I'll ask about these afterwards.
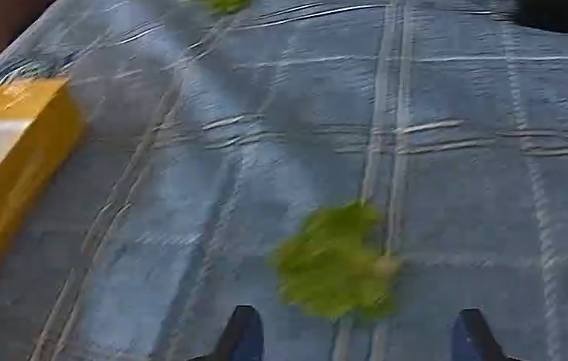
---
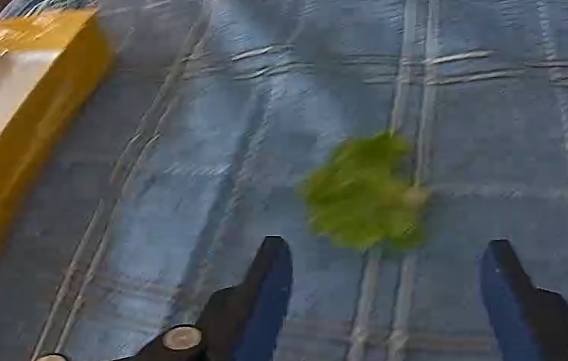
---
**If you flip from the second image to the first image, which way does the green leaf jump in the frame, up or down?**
down

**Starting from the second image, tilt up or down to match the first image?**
up

